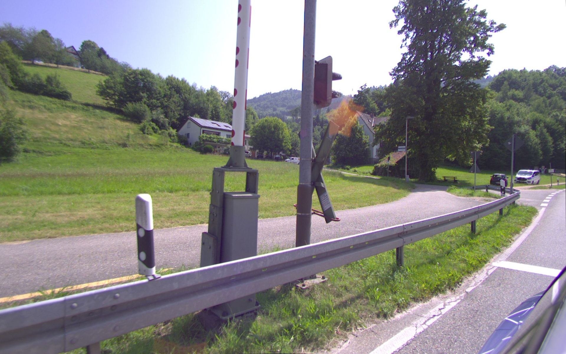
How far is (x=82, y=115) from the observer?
220 ft

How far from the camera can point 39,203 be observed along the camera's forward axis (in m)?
7.53

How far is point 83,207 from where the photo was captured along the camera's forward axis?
7.46 metres

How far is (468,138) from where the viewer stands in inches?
1482

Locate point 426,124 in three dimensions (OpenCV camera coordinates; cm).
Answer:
(1747, -565, 3482)

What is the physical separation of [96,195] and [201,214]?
413 cm

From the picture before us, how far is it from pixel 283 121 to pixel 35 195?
2869 inches

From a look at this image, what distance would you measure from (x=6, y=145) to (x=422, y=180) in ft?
168

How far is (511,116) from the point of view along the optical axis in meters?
68.8

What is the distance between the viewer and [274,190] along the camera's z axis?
13.6 m

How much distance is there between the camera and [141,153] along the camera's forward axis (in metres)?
53.8

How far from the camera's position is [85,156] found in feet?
148

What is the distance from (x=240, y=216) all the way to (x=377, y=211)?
492 cm

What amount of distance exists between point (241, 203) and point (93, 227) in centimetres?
422

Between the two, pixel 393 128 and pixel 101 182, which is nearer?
pixel 101 182

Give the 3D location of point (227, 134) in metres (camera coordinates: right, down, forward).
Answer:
(-13.43, -9.86, 75.93)

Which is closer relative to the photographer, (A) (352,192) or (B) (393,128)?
(A) (352,192)

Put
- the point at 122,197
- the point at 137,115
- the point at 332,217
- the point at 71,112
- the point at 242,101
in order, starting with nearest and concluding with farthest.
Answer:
the point at 242,101
the point at 332,217
the point at 122,197
the point at 71,112
the point at 137,115

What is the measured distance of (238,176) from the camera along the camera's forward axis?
58.1 feet

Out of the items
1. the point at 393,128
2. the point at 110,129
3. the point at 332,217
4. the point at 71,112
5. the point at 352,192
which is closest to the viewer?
the point at 332,217

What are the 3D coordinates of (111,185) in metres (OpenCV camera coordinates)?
(-6.10, 0.41, 10.66)

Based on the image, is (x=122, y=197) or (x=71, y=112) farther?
(x=71, y=112)

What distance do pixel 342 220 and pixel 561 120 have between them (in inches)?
4096
